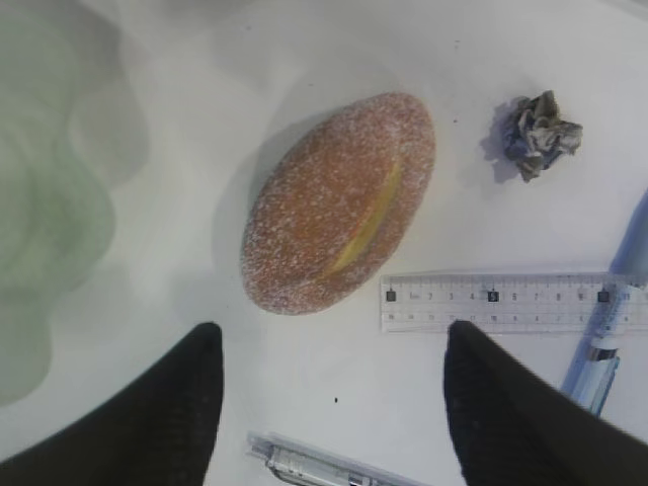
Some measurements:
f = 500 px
- Distance of the spot at pixel (233, 360) from the lens?
- 261 millimeters
- How far would I have to move to get from the spot at pixel (281, 411) to the spot at pixel (581, 282) in a straight line?
- 164 millimeters
- Is the spot at pixel (281, 411) out past 160 millimeters from the camera?
- Yep
- Depth reading at the spot at pixel (458, 188)?
- 250 millimeters
- Need depth of the spot at pixel (112, 92) from the camera.
- 261 millimeters
- Let me check the distance from the spot at pixel (464, 43) to the spot at pixel (628, 165).
- 99 millimeters
- Distance from camera to the spot at pixel (464, 43): does it exceed 100 millimeters?
- Yep
